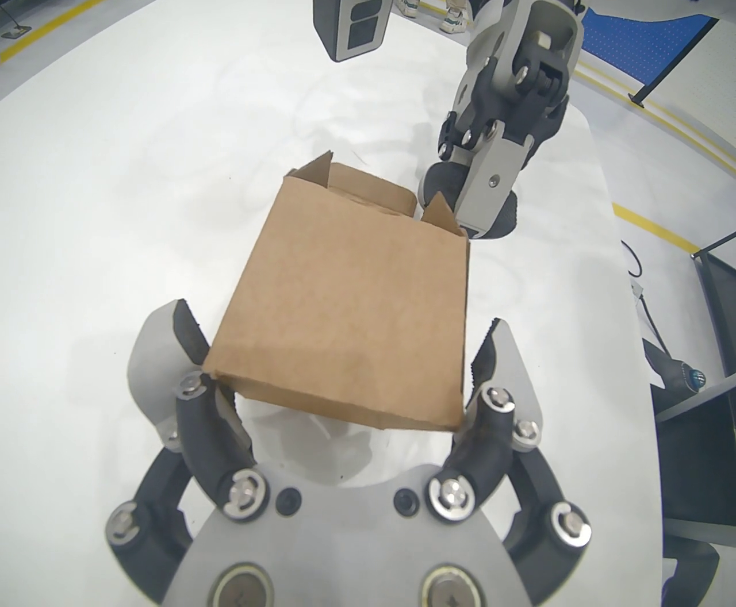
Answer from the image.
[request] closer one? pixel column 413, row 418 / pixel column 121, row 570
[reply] I'd say pixel column 413, row 418.
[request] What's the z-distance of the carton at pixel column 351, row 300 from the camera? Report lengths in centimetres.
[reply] 9.5 centimetres.
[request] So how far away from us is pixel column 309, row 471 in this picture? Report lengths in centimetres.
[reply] Looks like 14.2 centimetres.
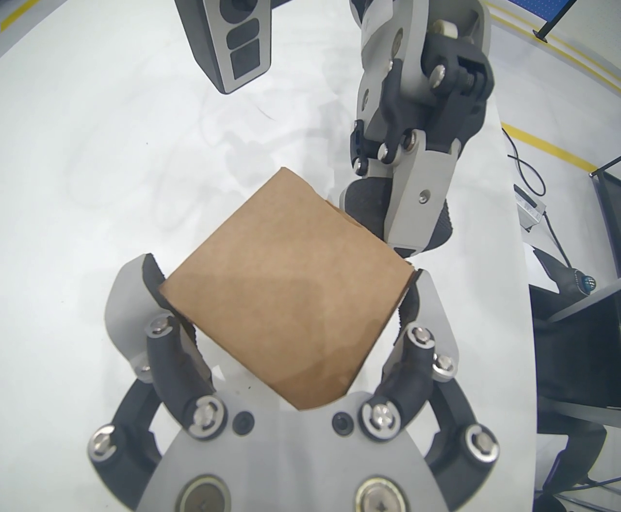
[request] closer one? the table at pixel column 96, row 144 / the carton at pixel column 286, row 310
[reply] I'd say the carton.
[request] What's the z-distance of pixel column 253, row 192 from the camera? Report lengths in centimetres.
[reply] 19.8 centimetres.
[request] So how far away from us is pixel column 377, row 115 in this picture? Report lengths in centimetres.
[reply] Looks like 10.9 centimetres.
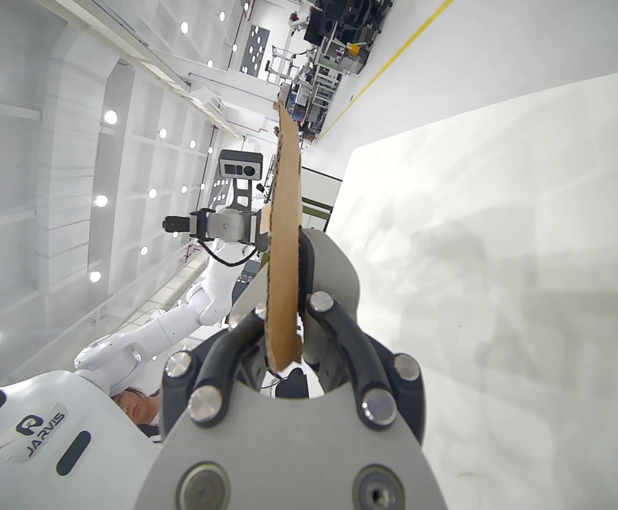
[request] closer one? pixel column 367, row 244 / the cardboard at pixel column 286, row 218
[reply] I'd say the cardboard at pixel column 286, row 218.
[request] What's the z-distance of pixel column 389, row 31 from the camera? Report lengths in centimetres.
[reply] 254.3 centimetres.
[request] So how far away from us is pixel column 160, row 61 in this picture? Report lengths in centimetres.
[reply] Looks like 372.9 centimetres.
